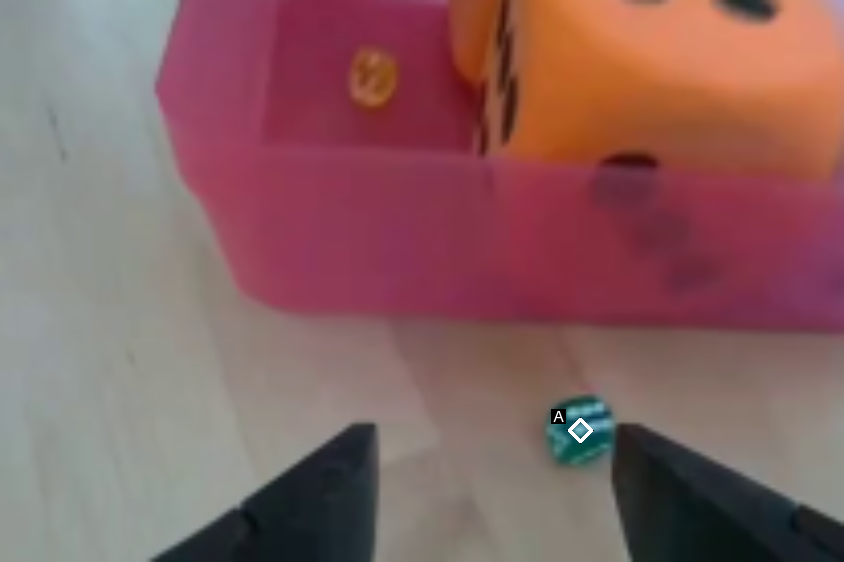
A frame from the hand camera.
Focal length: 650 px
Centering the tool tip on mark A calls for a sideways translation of 24 mm right.
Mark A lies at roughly 165 mm from the camera.
